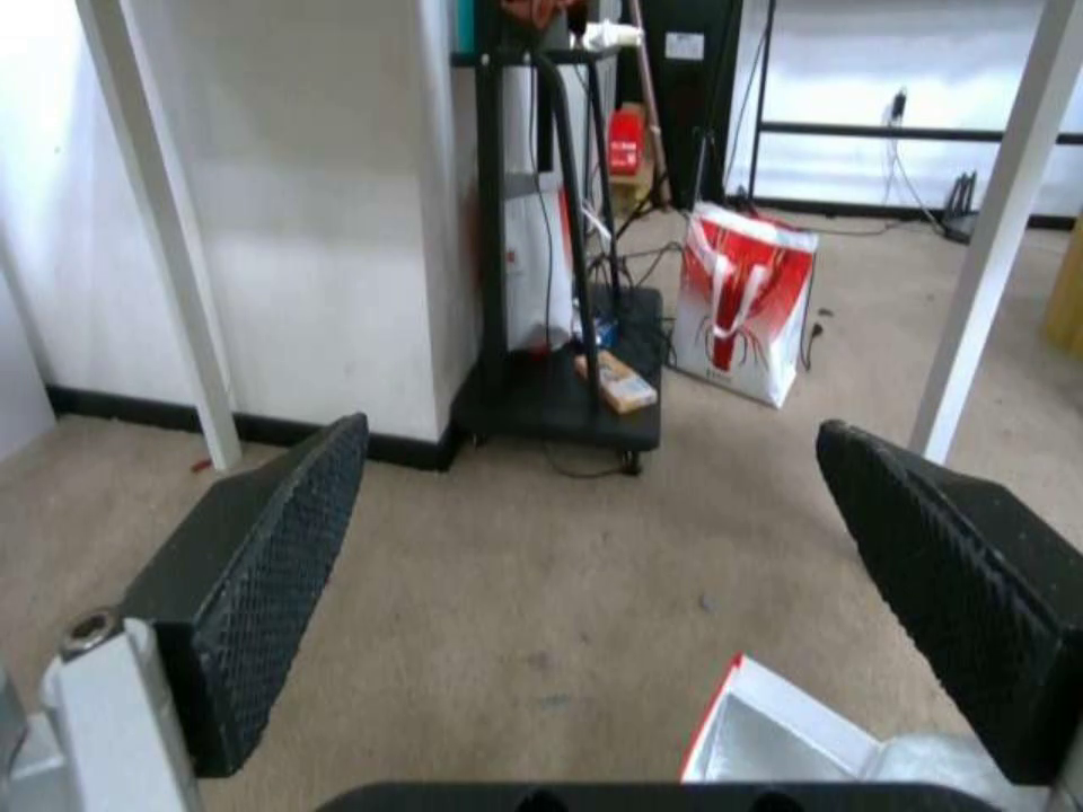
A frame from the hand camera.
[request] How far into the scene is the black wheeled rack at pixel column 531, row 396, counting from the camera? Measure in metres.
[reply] 1.118 m.
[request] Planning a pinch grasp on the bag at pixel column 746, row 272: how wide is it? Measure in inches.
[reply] 11.1 in.
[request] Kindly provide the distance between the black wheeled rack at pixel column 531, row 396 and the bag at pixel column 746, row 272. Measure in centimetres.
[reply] 52.1 cm.
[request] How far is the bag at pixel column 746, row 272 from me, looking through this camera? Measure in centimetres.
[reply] 119.7 cm.
